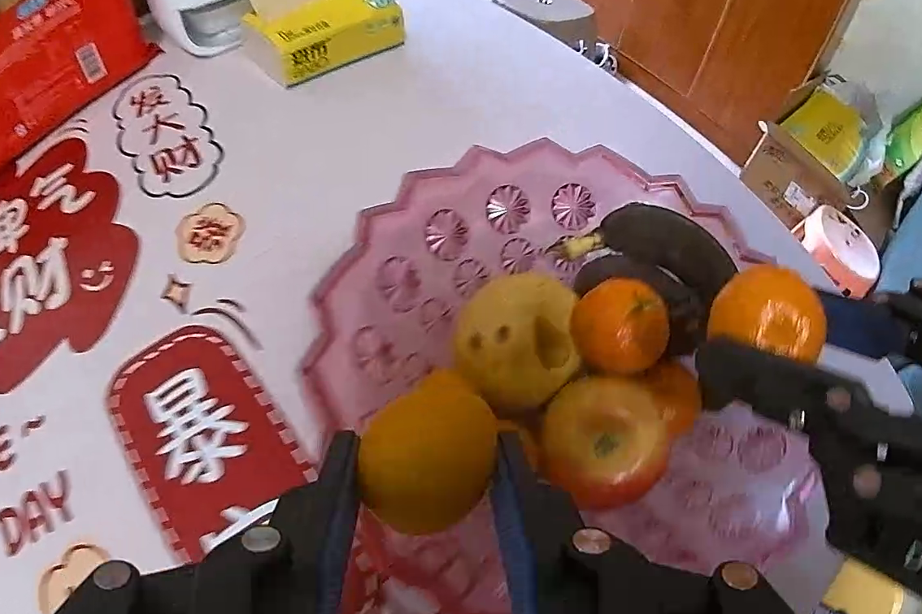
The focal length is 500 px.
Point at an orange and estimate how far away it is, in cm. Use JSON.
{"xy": [427, 461], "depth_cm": 10.3}
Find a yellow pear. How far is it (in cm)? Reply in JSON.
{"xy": [515, 338], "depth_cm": 22.4}
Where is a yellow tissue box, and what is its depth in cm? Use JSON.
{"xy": [332, 25], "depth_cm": 38.7}
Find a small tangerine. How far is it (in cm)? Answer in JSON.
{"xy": [620, 323], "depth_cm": 20.4}
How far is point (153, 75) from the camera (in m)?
0.43
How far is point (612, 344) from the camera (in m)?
0.21
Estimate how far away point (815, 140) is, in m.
1.05
